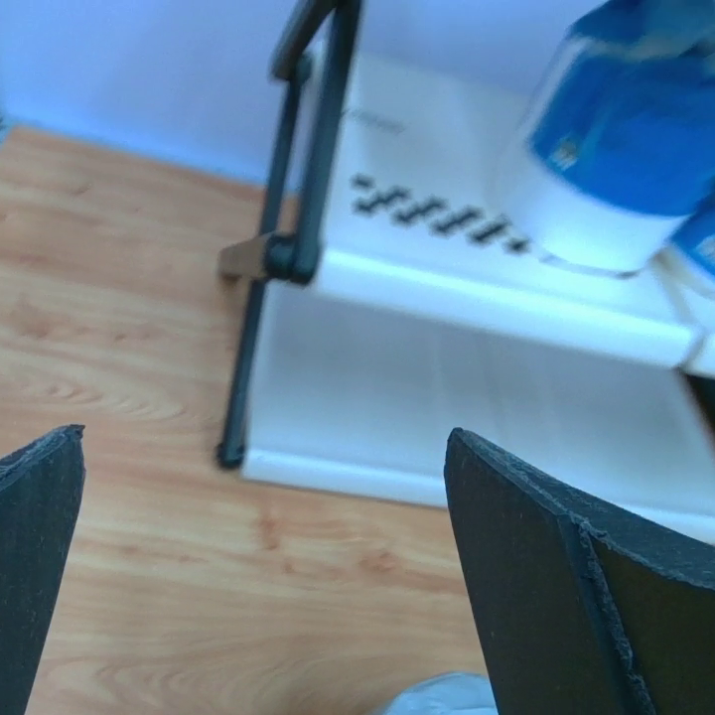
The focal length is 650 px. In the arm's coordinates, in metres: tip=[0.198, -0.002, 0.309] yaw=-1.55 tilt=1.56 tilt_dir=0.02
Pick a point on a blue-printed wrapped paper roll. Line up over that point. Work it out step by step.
Blue-printed wrapped paper roll: pixel (651, 134)
Going straight down, the gripper lands at: (150, 714)
Error right in the image ≈ 0.202 m
Error up in the image ≈ 0.219 m
Image right, in the arm's axes = (cos(yaw), sin(yaw)) = (cos(-1.55), sin(-1.55)) = (0.021, -1.000)
Image up, in the arm's axes = (-sin(yaw), cos(yaw)) = (1.000, 0.021)
Move = error right · image right + error up · image up = 0.202 · (0.021, -1.000) + 0.219 · (1.000, 0.021) = (0.223, -0.197) m
New position = tip + move = (0.198, -0.002) + (0.223, -0.197) = (0.421, -0.199) m
Length of the move = √(0.223² + (-0.197)²) = 0.298 m
Lined up to begin with (within 0.02 m)? 0.298 ≥ 0.02, so no
